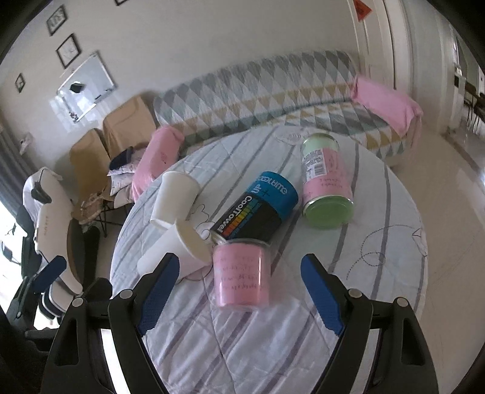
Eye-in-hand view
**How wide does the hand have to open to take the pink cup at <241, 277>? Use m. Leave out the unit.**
0.058

